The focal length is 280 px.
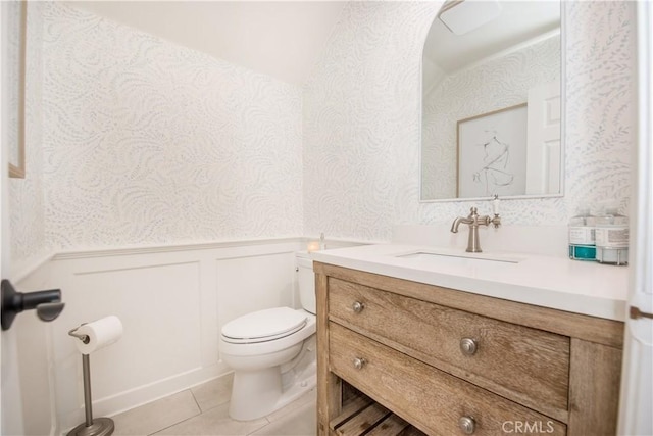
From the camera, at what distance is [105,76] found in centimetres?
138

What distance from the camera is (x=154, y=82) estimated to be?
4.97ft

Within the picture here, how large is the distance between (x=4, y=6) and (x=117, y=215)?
120 cm

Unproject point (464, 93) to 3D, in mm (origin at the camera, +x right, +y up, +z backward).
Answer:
(619, 557, -1232)

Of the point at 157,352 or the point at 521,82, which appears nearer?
the point at 521,82

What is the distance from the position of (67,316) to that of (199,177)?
913 mm

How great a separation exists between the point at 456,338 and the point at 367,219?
1000 millimetres

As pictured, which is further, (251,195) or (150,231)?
(251,195)

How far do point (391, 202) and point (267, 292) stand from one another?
42.0 inches

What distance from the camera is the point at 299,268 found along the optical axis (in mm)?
1695

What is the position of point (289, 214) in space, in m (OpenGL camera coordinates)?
(-0.28, 0.02, -2.04)

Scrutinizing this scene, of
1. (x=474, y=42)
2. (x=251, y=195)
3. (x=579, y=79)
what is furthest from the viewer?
(x=251, y=195)

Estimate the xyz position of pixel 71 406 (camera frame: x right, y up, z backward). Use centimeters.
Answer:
(-120, -89, -130)

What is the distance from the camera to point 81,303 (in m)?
1.33

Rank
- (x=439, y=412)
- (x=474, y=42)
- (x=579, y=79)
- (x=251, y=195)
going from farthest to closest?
(x=251, y=195)
(x=474, y=42)
(x=579, y=79)
(x=439, y=412)

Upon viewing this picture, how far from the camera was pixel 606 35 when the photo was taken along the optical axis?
0.86 meters

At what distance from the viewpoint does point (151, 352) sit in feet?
4.95

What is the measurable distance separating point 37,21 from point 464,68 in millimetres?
1860

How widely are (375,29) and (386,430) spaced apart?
1.89m

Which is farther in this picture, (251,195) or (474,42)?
(251,195)

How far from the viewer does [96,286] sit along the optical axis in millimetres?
1365

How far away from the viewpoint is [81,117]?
4.35ft

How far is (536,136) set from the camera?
1019mm
